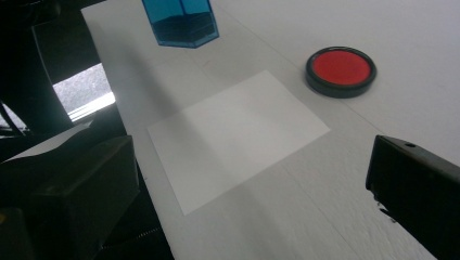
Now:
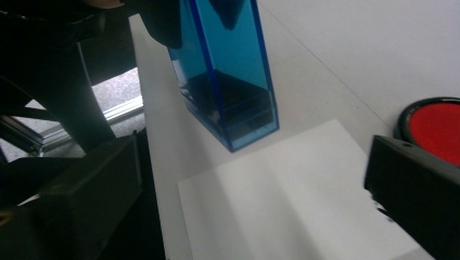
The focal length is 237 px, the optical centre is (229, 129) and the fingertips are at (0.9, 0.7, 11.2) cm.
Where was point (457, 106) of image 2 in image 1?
[341, 52]
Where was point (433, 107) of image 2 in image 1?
[326, 54]
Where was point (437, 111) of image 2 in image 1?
[329, 56]
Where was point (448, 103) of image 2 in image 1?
[336, 50]
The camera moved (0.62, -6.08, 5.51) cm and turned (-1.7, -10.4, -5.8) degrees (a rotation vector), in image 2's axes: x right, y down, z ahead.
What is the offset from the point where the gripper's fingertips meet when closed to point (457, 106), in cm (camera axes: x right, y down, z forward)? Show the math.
Same point in image 1: (341, 52)
Lens distortion: small
Without the rotation = (341, 52) rotated by (1.7, 10.4, 5.8) degrees = (410, 50)
Disparity in y = 50 - 106 = -56 px
Pixels from centre = 50 - 129 = -79 px
Depth = (focal length * move down - pixels from centre * move ahead) / disparity = (237 * (-6.08) - (-79) * 5.51) / (-56) = (-1440.96 - (-435.29)) / (-56) = -1005.67 / (-56) = 18.0 cm
Right of the camera: about 17.5 cm
Down from the camera: about -1.7 cm
Offset = (right, down, depth) - fingertips = (17.5, -1.7, 18.0) - (0.9, 0.7, 11.2) = (16.6, -2.4, 6.8) cm
Would the fingertips close on that exact spot? no
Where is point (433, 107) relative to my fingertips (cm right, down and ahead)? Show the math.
Same point in image 1: (326, 54)
Lens distortion: small
Without the rotation = (326, 54) rotated by (1.7, 10.4, 5.8) degrees = (391, 52)
Disparity in y = 52 - 107 = -55 px
Pixels from centre = 52 - 129 = -77 px
Depth = (focal length * move down - pixels from centre * move ahead) / disparity = (237 * (-6.08) - (-77) * 5.51) / (-55) = (-1440.96 - (-424.27)) / (-55) = -1016.69 / (-55) = 18.5 cm
Right of the camera: about 16.1 cm
Down from the camera: about -1.7 cm
Offset = (right, down, depth) - fingertips = (16.1, -1.7, 18.5) - (0.9, 0.7, 11.2) = (15.2, -2.4, 7.3) cm
Would the fingertips close on that exact spot? no
